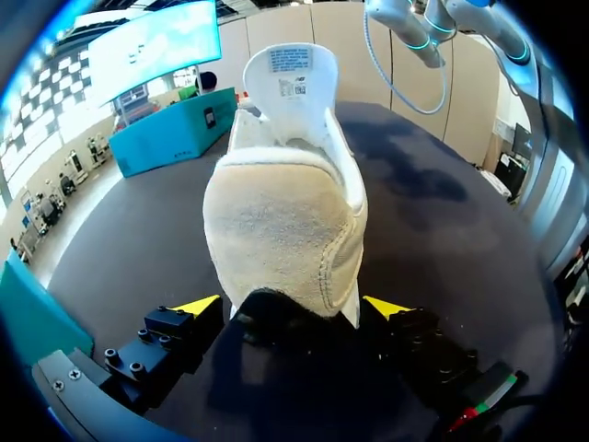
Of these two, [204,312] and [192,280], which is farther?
[192,280]

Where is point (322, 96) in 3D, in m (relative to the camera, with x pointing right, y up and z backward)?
(0.025, 0.109, -0.137)

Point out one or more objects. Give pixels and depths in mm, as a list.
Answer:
- tongue (293, 73): 122 mm

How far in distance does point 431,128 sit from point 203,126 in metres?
2.458

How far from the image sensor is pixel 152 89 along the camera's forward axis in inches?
75.18

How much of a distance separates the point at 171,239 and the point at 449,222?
1.124 ft

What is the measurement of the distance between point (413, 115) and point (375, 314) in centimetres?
244.3

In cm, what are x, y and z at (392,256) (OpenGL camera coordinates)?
(9.3, -2.9, -16.2)

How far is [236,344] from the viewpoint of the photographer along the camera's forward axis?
0.119 m

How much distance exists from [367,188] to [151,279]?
0.931 ft

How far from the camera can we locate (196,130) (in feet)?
1.183

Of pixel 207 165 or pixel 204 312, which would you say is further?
pixel 207 165

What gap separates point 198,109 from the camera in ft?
1.157

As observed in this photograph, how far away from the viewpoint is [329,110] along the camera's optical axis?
0.139 m

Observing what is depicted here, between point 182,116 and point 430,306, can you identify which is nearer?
point 430,306

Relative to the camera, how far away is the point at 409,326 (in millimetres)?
59

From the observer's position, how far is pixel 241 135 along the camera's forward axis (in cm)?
12.3

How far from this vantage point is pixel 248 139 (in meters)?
0.131
